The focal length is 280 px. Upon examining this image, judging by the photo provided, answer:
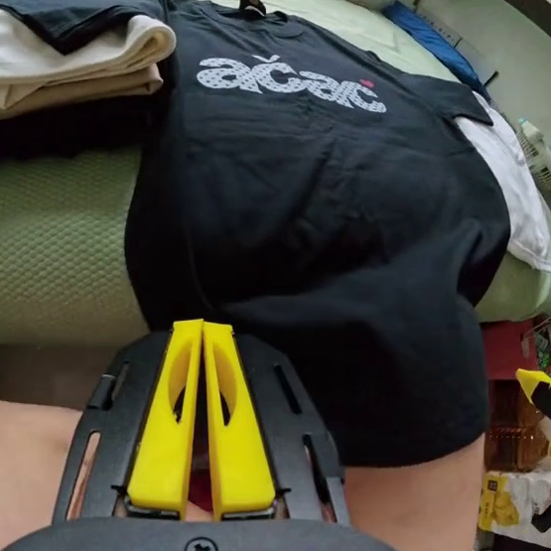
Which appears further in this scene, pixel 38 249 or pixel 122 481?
pixel 38 249

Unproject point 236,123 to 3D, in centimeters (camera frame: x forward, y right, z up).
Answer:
(36.2, -4.2, 21.1)

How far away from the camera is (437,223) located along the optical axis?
0.43m

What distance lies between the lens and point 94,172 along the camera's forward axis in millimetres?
279

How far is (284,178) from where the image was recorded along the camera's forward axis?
13.72 inches

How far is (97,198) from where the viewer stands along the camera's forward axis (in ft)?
0.89

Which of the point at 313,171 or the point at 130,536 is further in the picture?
the point at 313,171

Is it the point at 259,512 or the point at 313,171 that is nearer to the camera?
the point at 259,512

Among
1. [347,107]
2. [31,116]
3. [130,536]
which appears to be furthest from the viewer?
[347,107]

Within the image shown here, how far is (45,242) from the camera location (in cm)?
23.7

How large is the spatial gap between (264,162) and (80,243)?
23.9 centimetres

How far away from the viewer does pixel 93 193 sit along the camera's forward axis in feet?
0.89

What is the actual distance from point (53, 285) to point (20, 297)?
0.05m

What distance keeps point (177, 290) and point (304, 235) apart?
0.525ft

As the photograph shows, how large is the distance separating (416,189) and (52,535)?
53.8 centimetres

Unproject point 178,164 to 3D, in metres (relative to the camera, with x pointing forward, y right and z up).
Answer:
(0.299, -0.104, 0.131)

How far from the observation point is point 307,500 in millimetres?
54

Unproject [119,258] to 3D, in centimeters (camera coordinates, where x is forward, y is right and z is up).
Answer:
(27.0, -16.5, 2.4)

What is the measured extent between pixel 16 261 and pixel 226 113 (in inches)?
12.98

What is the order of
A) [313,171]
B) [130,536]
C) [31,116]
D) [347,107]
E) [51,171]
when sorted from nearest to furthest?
[130,536] → [31,116] → [51,171] → [313,171] → [347,107]

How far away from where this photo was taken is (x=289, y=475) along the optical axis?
0.196 ft

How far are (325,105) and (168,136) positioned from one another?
297 mm

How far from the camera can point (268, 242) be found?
31.8 cm
